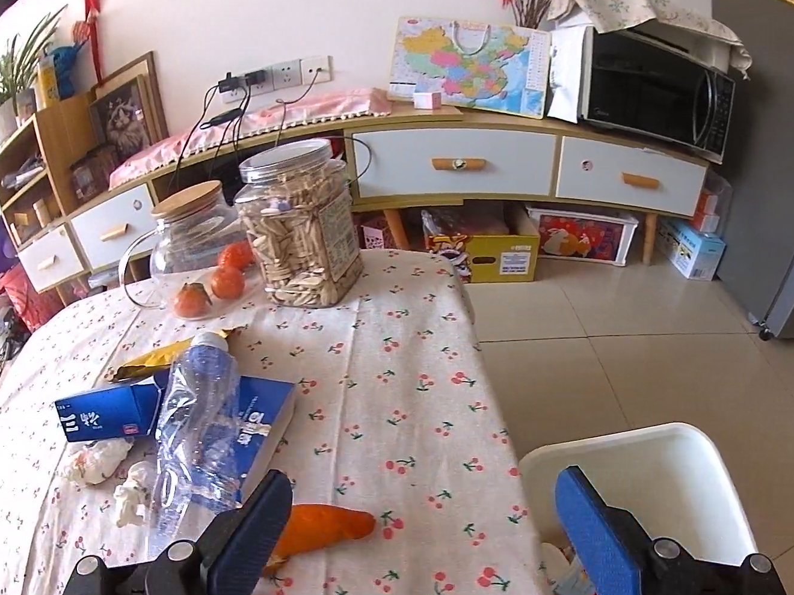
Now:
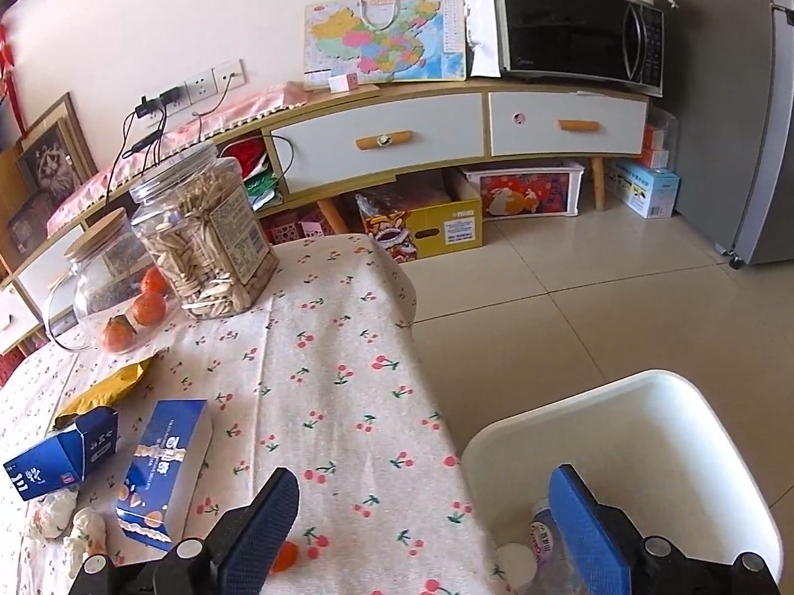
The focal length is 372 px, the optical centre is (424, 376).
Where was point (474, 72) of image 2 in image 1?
[551, 113]
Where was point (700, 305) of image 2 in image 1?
[726, 370]
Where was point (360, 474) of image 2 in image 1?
[436, 471]
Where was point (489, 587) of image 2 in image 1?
[535, 579]
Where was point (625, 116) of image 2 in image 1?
[684, 178]
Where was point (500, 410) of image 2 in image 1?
[529, 438]
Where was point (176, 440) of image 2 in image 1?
[260, 415]
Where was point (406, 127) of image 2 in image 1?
[481, 155]
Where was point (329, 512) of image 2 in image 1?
[406, 499]
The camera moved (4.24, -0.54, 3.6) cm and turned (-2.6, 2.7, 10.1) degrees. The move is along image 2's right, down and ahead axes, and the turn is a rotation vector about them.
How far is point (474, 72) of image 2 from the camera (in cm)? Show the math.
Match in image 1: (551, 113)
Lens distortion: too large to triangulate
Estimated depth ~ 68.8 cm
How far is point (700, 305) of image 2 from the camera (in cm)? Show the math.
Match in image 1: (726, 370)
Lens distortion: too large to triangulate
Estimated depth ~ 68.7 cm
